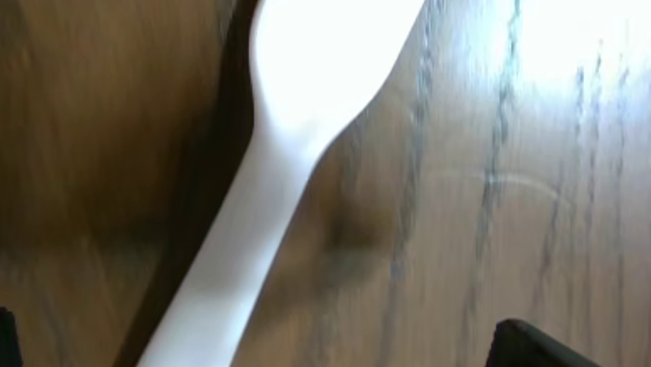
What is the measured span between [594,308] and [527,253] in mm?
25

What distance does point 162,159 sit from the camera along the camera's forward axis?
102 mm

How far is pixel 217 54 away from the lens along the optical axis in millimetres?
95

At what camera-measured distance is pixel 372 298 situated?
0.125 meters

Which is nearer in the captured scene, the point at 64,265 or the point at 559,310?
the point at 64,265

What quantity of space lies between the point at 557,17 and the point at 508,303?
6.4cm

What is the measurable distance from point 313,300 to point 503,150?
0.165 feet

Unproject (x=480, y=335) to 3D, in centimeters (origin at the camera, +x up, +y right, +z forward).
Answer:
(-3.5, 3.5, 13.4)

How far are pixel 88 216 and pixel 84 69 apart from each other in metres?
0.030

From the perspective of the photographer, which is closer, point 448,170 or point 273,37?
point 273,37

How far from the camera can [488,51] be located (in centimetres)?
10.2

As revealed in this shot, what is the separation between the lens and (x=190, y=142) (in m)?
0.101

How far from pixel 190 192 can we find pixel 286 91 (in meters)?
0.028

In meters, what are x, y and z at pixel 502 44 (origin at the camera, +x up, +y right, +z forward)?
(0.025, 0.031, 0.102)

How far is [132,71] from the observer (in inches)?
3.68

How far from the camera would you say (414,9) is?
94 millimetres

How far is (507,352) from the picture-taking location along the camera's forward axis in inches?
3.78

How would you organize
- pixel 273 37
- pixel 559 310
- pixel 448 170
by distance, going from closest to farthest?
1. pixel 273 37
2. pixel 448 170
3. pixel 559 310

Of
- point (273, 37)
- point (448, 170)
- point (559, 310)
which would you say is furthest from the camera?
point (559, 310)

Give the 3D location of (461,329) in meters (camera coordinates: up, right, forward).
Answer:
(-0.033, 0.031, 0.133)

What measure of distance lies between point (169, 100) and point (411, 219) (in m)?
0.055

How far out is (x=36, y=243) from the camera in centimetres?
10.6

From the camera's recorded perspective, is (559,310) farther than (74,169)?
Yes
